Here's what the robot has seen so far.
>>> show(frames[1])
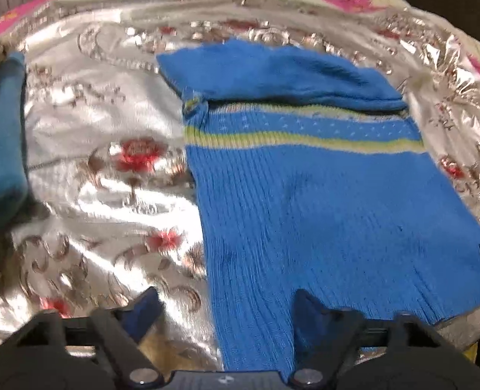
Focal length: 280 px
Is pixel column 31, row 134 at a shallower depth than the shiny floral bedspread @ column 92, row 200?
No
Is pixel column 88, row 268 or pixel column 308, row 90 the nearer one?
Pixel column 88, row 268
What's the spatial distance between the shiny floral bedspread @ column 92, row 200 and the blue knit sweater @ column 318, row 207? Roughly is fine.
18 cm
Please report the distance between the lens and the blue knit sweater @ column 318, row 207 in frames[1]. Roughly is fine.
22 cm
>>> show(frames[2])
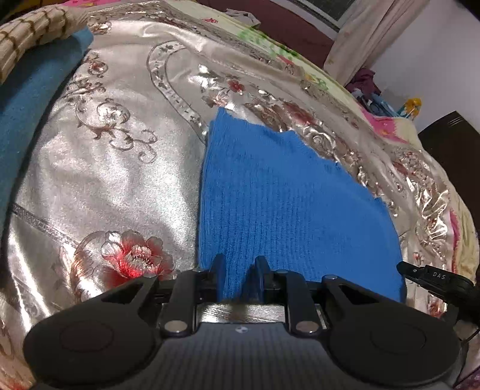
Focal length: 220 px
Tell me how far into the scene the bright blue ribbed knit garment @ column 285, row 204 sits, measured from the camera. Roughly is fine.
22 cm
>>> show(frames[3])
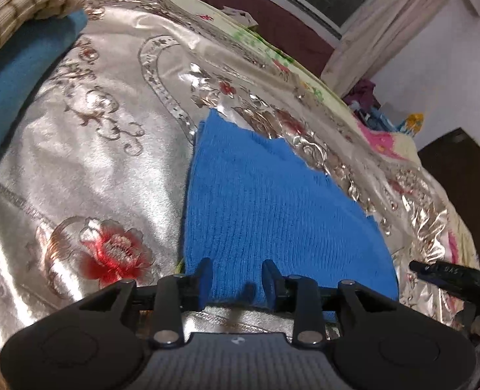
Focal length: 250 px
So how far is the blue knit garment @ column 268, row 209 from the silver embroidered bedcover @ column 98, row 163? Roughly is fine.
16 cm
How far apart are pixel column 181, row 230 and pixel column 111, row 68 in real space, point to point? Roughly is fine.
22 cm
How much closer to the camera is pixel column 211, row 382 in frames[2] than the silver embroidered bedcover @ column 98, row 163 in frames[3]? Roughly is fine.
13 cm
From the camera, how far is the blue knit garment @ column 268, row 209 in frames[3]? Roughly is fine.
24 cm
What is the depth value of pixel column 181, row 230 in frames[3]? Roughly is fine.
19 cm
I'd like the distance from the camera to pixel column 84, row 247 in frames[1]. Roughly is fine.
17 cm
